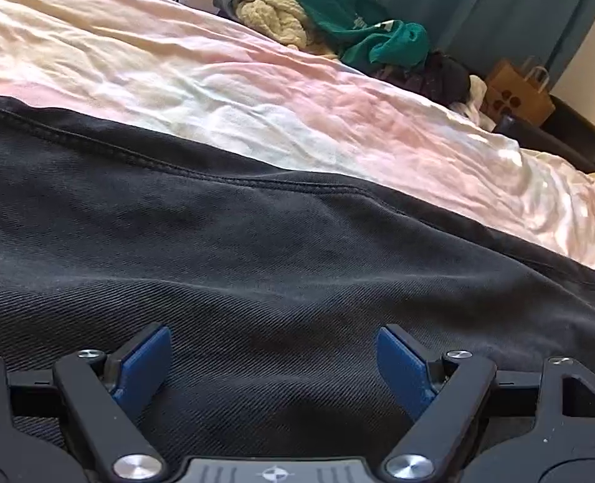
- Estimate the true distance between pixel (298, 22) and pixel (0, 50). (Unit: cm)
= 128.6
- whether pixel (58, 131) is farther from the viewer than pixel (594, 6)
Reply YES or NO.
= NO
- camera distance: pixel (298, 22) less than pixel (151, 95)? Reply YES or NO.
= NO
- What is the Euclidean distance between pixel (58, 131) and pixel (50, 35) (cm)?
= 26.2
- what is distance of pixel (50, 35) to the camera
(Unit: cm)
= 41.5
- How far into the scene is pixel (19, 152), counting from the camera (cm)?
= 22.1
